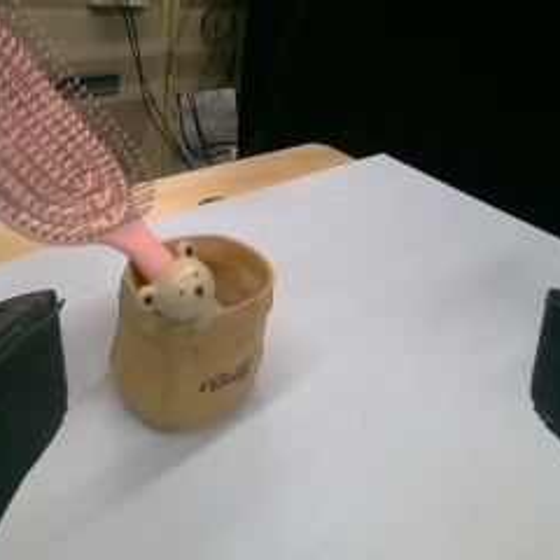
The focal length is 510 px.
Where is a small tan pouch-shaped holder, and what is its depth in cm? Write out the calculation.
Pixel: (185, 367)
Endpoints: (120, 322), (263, 342)
Size in pixels = √((263 - 120)² + (342 - 322)²) = 144 px
True size ≈ 7.4 cm
Depth = focal length · true size / size in pixels = 510 · 7.4 / 144 = 26.2 cm
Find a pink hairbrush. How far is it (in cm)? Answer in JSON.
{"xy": [33, 145], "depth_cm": 22.8}
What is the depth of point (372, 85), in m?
1.40
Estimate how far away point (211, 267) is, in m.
0.29
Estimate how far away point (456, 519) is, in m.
0.25
